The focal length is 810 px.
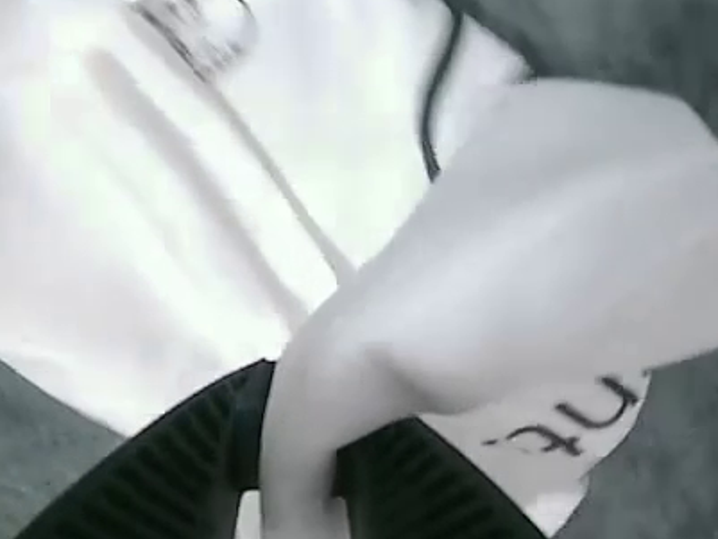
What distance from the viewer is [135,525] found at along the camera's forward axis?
93mm

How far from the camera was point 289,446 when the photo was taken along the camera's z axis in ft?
0.388

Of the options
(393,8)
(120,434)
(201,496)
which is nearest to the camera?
(201,496)

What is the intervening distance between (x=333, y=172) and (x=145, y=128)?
0.045 meters

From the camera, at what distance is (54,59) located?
18.1 centimetres

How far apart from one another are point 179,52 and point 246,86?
17 mm

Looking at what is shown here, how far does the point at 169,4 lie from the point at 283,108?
0.034m

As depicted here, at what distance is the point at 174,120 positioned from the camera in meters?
0.188

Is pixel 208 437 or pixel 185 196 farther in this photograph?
pixel 185 196

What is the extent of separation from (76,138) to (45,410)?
0.260 ft

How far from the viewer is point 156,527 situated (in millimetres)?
94

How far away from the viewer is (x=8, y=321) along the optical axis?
204 mm

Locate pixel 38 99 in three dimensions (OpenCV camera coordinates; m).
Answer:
(-0.074, -0.039, 0.185)

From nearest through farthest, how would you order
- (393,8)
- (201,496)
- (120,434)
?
1. (201,496)
2. (393,8)
3. (120,434)

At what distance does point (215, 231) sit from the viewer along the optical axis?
0.643 feet

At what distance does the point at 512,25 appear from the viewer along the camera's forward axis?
185 mm

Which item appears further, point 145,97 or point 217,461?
point 145,97

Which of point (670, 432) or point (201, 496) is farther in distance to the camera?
point (670, 432)

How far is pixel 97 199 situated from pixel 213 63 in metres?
0.043

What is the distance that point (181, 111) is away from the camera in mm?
188

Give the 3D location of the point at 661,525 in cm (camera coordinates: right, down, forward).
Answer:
(8.9, 7.5, 24.0)

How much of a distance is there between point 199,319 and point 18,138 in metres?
0.060

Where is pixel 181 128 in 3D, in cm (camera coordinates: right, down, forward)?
(-4.2, -3.3, 18.9)
